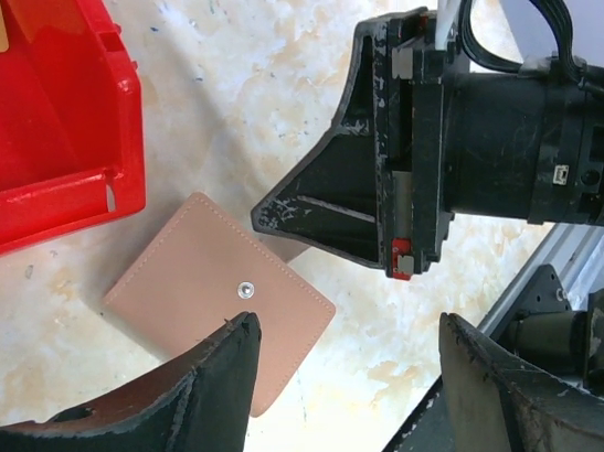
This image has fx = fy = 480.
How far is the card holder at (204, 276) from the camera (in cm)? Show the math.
Physical size ~ 10.5 cm
Edge pixels: (148, 246), (296, 370)
Size in the image = sqrt((296 - 148)**2 + (370 - 246)**2) = 193 px
Depth = focal length * physical size / size in the image = 480 * 10.5 / 193 = 26.1 cm
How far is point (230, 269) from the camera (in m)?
0.256
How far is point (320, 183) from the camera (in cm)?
21.7
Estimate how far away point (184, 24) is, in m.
0.279
